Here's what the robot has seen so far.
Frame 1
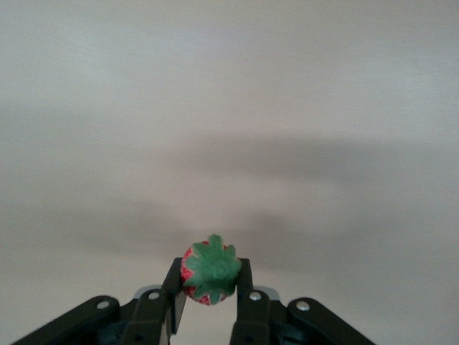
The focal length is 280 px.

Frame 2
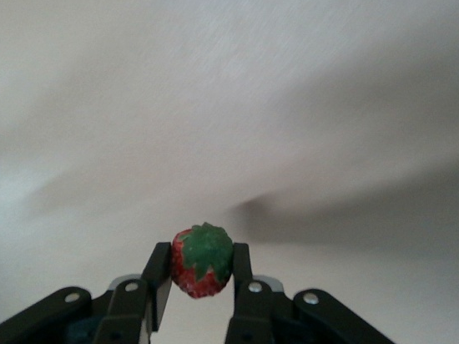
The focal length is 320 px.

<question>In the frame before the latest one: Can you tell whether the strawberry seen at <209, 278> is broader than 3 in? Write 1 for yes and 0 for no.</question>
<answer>0</answer>
